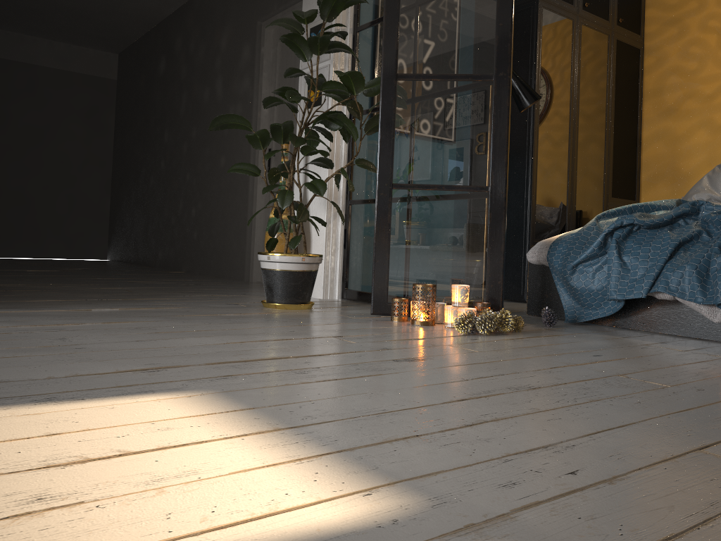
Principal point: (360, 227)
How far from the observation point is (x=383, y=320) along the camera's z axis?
300 cm

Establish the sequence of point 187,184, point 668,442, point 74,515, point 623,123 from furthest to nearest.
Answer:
point 187,184
point 623,123
point 668,442
point 74,515

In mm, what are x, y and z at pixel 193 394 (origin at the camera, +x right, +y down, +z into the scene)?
(-374, 375, 1399)

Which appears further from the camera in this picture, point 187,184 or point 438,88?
point 187,184

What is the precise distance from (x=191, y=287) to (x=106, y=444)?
3.56 m

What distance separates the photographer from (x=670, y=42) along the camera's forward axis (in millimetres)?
5146

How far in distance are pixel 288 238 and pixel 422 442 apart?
7.88 feet

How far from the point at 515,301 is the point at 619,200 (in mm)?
1336

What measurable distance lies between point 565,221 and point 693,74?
1673mm

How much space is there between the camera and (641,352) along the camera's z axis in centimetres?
232

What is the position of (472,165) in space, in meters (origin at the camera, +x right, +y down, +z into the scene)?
(0.55, -0.31, 3.08)

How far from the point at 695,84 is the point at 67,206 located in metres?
7.76

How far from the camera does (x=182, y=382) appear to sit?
1.51m

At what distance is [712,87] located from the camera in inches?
191

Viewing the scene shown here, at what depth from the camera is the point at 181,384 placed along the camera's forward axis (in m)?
1.49

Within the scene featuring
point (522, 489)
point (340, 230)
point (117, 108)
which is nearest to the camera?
point (522, 489)

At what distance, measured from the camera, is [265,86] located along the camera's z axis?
5.50m

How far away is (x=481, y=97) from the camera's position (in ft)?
10.1

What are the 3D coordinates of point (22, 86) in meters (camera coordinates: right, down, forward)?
(-4.53, -1.89, 8.35)

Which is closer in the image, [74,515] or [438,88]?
[74,515]

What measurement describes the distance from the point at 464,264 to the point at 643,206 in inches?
42.5

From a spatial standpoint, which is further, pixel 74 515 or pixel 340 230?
pixel 340 230

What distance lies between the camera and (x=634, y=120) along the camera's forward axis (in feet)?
17.1
